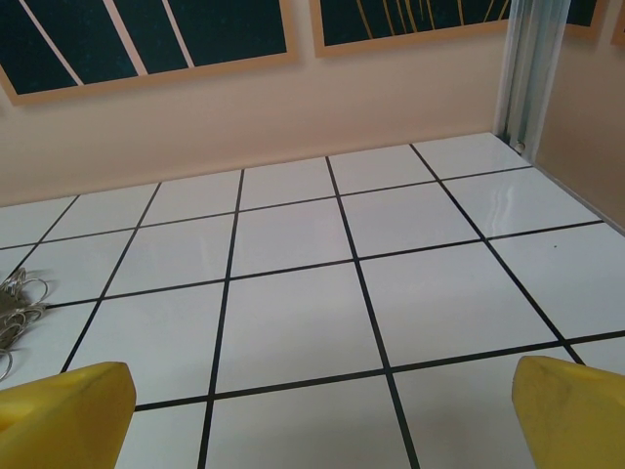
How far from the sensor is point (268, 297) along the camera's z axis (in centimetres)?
27.4

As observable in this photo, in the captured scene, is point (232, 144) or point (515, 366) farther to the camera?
point (232, 144)

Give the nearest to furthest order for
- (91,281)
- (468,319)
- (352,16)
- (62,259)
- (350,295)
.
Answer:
1. (468,319)
2. (350,295)
3. (91,281)
4. (62,259)
5. (352,16)

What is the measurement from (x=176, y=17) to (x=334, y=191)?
0.820 feet

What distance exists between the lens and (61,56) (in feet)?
1.360

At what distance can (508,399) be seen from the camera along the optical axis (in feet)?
0.630

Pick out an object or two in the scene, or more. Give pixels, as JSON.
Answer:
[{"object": "keyring", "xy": [16, 301]}]

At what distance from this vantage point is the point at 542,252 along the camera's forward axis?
0.276 m

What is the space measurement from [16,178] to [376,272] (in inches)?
18.77

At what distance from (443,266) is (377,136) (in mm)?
263

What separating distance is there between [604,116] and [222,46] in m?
0.393

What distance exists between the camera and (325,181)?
1.331ft

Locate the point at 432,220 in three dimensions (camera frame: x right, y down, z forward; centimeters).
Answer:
(10.1, -1.5, 32.5)

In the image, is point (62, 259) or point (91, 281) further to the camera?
point (62, 259)

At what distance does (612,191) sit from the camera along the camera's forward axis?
35.9 centimetres

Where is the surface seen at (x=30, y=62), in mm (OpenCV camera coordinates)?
(-306, -192, 415)

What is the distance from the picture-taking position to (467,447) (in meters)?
0.176

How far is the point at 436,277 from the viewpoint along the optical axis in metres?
0.269
